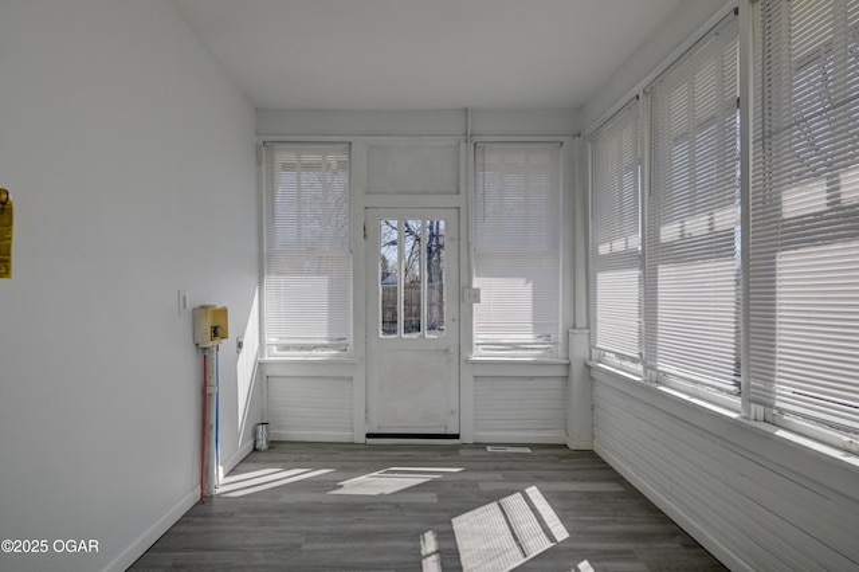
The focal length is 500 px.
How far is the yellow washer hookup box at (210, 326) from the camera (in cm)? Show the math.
Endpoints: (210, 304), (210, 348)
Actual span ~ 28.2 cm
Span in pixels = 348 - 304 = 44 px
Depth = focal length * actual span / span in pixels = 500 * 28.2 / 44 = 320.5 cm
